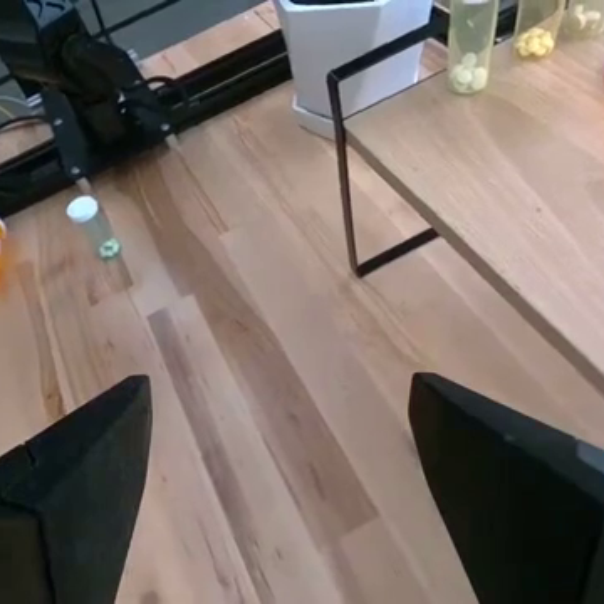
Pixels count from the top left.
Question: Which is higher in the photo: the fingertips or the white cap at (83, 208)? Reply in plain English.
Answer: The white cap at (83, 208) is higher in the photo.

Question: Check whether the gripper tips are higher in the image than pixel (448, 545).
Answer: Yes.

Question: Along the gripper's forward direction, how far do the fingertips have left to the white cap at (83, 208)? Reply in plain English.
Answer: Counting only the direction the gripper points, the white cap at (83, 208) is ahead of the jaw tips by 38 cm.

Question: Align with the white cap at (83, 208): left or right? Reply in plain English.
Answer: To reach the white cap at (83, 208), the hand has to go left.

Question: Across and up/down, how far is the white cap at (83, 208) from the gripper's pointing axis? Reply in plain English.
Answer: The in-plane displacement from the gripper axis to the white cap at (83, 208) amounts to 15 cm left and 4 cm down.

